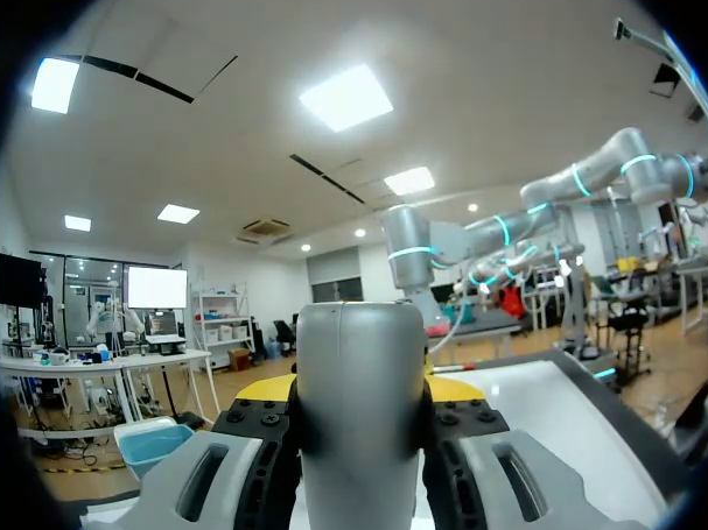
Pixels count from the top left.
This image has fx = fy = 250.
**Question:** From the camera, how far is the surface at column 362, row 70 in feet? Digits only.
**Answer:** 4.5

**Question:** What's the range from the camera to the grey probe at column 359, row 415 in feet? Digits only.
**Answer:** 0.2

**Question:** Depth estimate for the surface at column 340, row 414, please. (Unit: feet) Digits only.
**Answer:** 0.2

